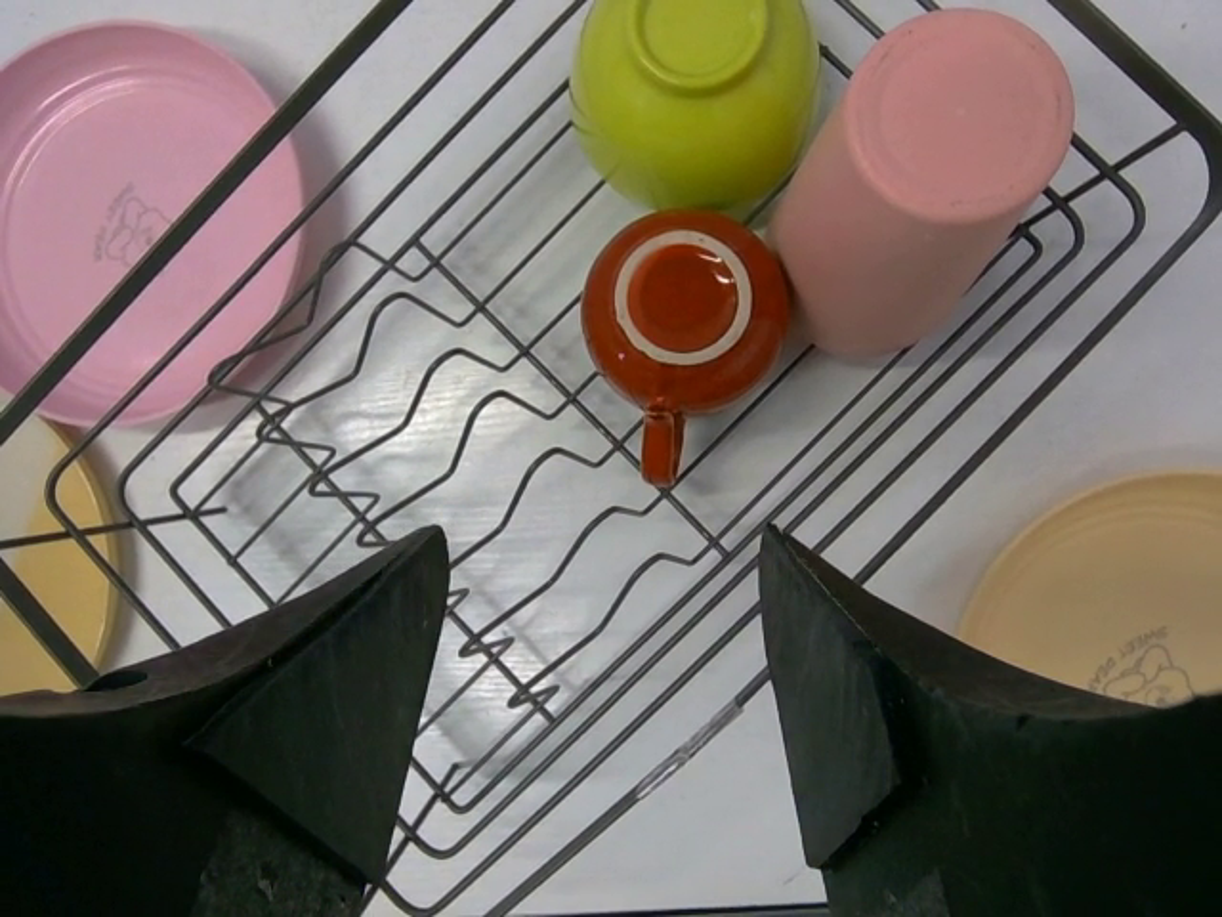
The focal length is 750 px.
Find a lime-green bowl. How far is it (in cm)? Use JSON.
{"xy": [694, 90], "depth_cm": 28.0}
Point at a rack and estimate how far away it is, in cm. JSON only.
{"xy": [422, 386], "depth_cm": 36.6}
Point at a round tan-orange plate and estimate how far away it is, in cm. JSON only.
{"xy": [1100, 600], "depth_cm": 33.3}
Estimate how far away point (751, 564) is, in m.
0.35
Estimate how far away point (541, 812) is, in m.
0.31
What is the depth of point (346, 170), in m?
0.33
